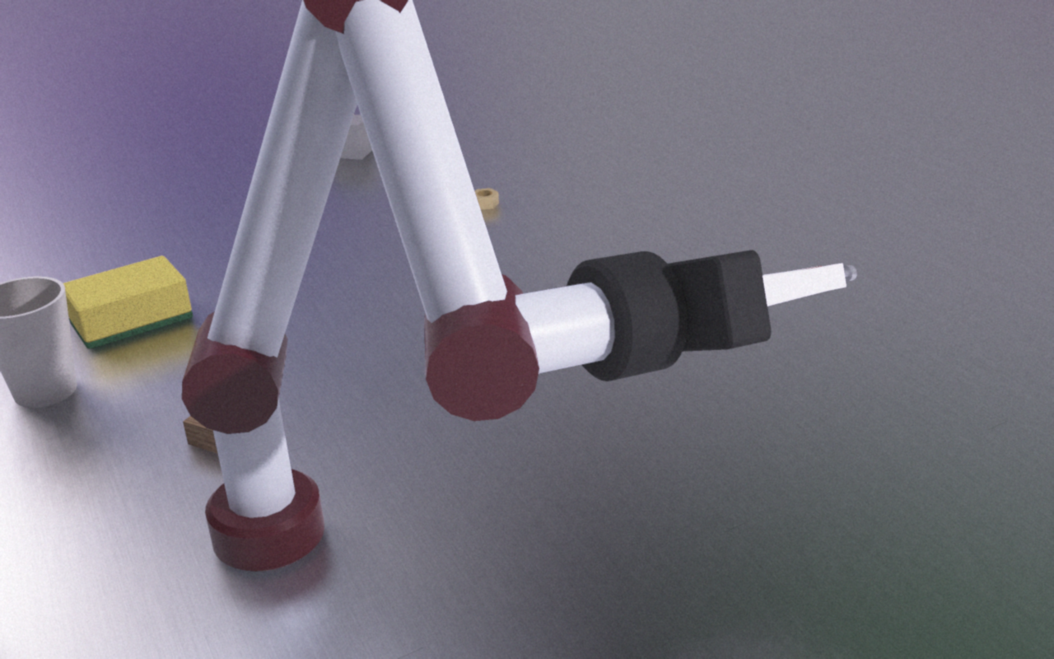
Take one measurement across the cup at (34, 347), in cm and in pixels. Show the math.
Actual span ≈ 10.5 cm
Endpoints: (26, 278), (42, 406)
Span in pixels = √((42 - 26)² + (406 - 278)²) = 129 px
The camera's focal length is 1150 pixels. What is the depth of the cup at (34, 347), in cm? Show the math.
Distance = focal length · actual span / span in pixels = 1150 · 10.5 / 129 = 93.6 cm
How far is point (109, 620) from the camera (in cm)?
71.0
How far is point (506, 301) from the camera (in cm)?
58.6
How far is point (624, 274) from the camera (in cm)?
61.1
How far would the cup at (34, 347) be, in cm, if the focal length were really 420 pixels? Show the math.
Distance = focal length · actual span / span in pixels = 420 · 10.5 / 129 = 34.2 cm
